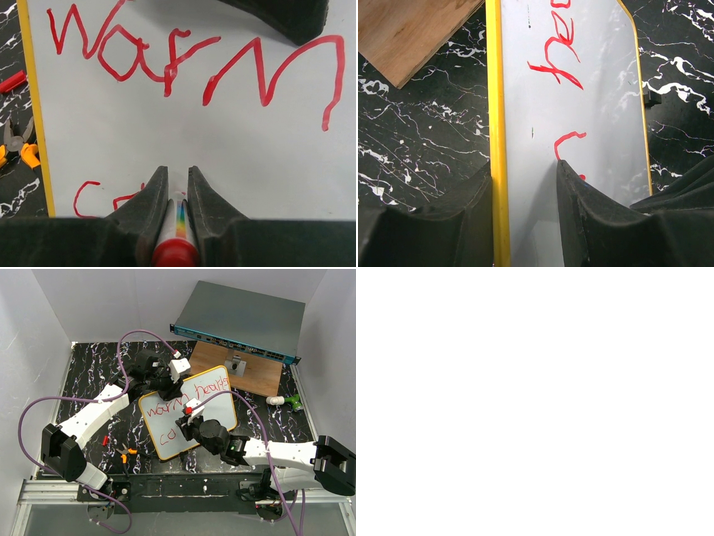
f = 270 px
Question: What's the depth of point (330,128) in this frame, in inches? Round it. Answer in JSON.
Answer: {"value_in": 5}

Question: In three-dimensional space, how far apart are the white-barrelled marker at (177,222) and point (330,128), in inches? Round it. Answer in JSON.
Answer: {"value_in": 4}

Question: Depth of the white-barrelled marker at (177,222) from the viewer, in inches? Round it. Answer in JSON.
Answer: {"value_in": 3}

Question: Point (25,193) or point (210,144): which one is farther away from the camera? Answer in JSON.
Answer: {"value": "point (25,193)"}

